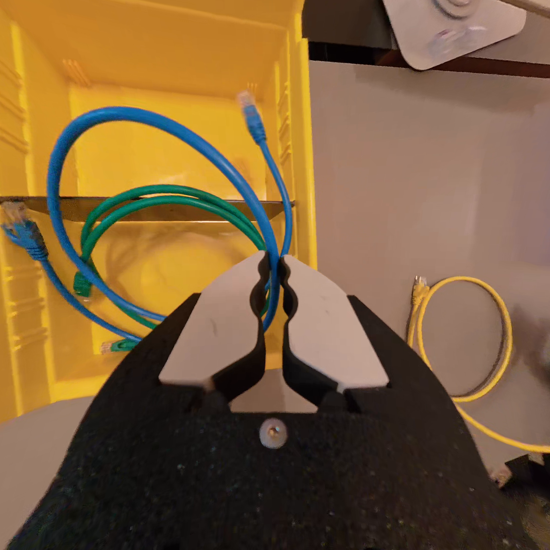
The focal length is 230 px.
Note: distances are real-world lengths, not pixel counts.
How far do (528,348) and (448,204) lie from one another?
268mm

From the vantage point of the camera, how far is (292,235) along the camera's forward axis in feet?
0.660

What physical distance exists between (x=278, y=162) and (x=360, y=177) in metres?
0.126

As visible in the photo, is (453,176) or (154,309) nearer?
(154,309)

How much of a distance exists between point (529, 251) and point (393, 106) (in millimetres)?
306

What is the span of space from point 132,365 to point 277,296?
0.090 metres

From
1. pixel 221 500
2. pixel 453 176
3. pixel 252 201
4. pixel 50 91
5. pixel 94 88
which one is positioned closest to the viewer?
pixel 221 500

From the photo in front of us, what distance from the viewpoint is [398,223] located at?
30.4cm

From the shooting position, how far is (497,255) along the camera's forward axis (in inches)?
13.47

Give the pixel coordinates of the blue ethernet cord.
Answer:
(166,125)

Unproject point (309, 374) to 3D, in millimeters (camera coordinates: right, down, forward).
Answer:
(10, 29, 67)

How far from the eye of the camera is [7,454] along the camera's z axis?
0.713ft

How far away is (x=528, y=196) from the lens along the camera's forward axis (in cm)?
35.1

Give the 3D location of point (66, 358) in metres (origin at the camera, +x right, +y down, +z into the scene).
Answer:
(-0.173, 0.069, 0.191)

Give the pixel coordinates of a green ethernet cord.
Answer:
[166,193]

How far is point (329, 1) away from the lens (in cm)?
27.0

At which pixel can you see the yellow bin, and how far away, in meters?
(178, 38), 0.185 meters

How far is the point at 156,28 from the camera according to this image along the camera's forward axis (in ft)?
0.581

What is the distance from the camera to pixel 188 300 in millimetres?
91

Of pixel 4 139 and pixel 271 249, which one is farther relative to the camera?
pixel 4 139
